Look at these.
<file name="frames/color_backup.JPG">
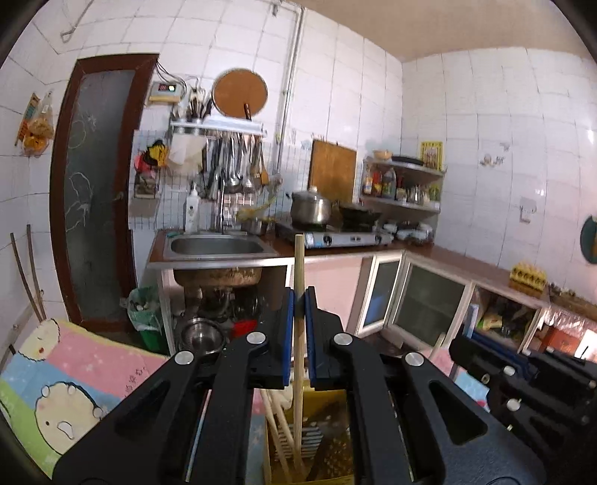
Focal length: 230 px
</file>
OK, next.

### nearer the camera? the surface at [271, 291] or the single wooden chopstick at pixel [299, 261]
the single wooden chopstick at pixel [299, 261]

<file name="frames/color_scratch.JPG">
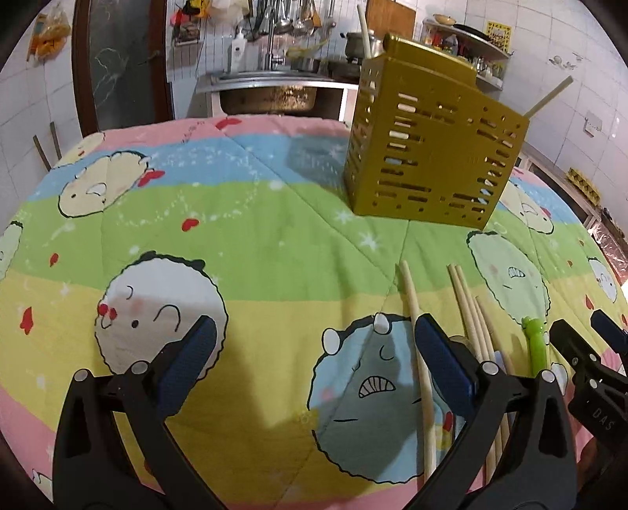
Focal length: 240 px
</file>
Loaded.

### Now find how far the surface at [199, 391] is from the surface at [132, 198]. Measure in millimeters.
191 millimeters

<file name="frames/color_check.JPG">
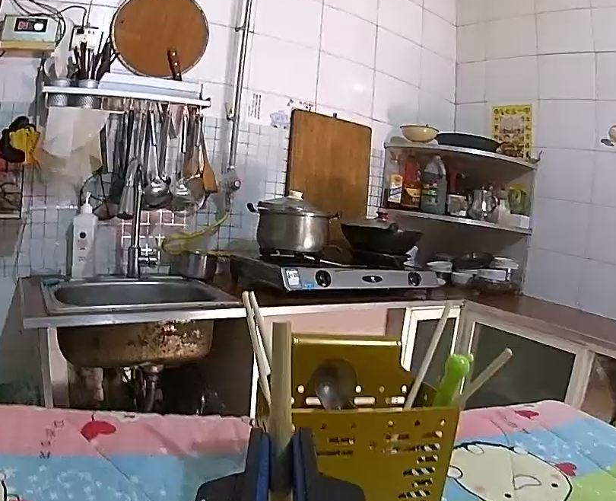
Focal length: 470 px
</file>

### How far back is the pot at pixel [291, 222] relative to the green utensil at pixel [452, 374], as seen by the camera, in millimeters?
1164 millimeters

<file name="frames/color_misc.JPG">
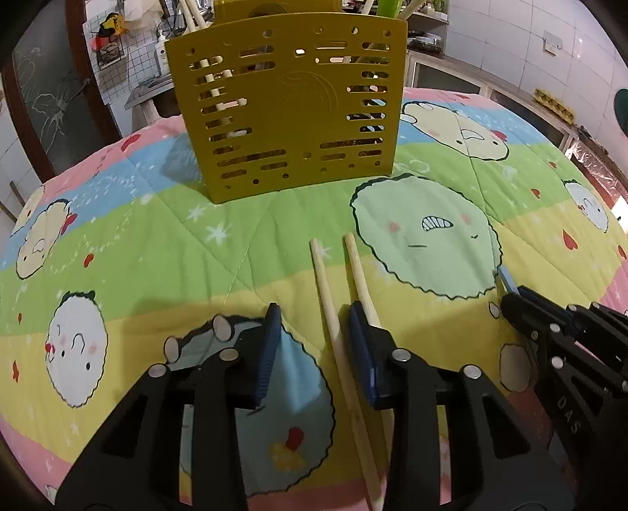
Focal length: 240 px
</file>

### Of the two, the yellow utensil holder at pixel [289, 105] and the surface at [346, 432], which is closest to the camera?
the surface at [346, 432]

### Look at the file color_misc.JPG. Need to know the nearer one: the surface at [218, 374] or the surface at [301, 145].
the surface at [218, 374]

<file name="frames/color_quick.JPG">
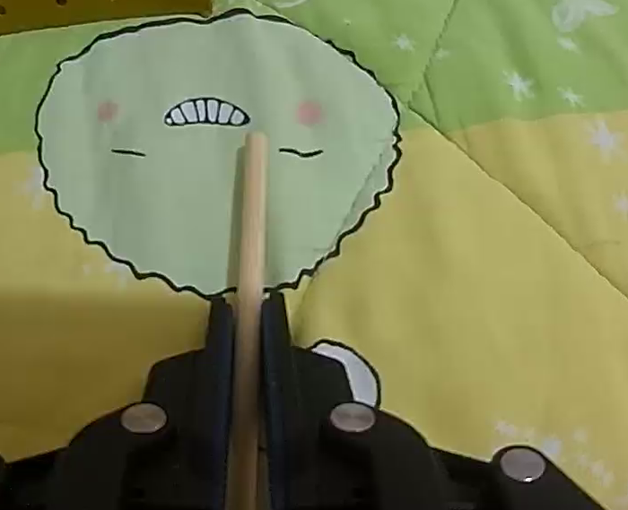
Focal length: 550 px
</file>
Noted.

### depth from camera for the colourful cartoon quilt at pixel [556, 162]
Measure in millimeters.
148 millimeters

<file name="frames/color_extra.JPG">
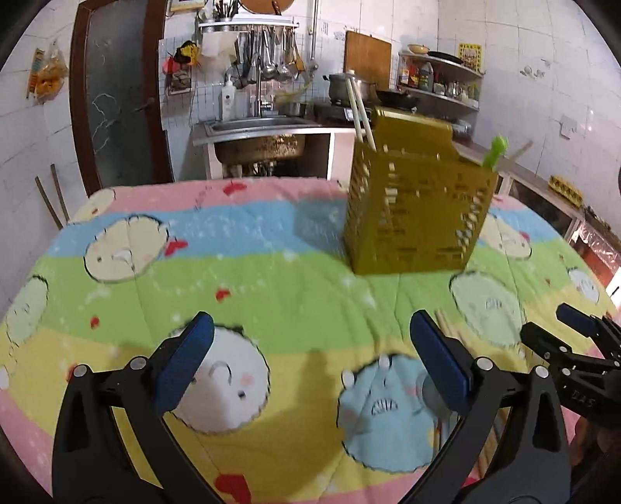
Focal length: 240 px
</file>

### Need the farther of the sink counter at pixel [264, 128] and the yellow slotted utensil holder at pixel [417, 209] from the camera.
the sink counter

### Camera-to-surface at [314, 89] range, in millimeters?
1324 millimeters

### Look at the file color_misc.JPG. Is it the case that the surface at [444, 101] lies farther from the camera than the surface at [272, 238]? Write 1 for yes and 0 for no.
1

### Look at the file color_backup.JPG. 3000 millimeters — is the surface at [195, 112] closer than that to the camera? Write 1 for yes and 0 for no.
1

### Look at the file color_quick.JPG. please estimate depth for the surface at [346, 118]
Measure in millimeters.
159 millimeters

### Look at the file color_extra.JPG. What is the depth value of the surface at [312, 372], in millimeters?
159 millimeters

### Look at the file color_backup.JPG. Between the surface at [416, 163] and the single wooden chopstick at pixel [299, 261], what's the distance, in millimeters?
1936 millimeters

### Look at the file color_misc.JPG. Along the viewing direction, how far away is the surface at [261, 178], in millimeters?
170 millimeters

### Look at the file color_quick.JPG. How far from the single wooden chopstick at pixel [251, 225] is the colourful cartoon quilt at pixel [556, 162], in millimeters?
89 millimeters

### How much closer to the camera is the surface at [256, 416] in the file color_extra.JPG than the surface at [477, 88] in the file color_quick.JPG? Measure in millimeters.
37 millimeters

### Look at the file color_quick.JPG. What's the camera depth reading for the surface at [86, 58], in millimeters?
174 millimeters

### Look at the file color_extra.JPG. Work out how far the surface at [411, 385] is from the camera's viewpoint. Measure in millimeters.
148 millimeters

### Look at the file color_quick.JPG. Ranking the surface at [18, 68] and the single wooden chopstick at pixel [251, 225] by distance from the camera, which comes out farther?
the surface at [18, 68]

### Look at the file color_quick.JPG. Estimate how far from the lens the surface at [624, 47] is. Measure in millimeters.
172 millimeters

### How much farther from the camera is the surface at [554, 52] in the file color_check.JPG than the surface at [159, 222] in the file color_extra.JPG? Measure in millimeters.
1682 millimeters

